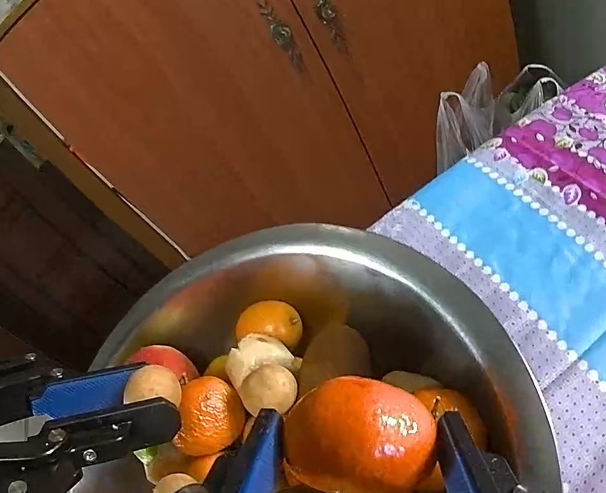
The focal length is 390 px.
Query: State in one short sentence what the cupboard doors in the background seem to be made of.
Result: The cupboard doors seem to be made of wood.
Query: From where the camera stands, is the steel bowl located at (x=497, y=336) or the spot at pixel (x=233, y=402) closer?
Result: steel bowl located at (x=497, y=336)
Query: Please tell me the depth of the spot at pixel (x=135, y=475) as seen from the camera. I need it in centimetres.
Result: 22.2
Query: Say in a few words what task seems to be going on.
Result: Picking up fruit with grippers
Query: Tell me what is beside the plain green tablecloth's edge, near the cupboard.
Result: Clear plastic bags; the tablecloth is patterned, not plain green.
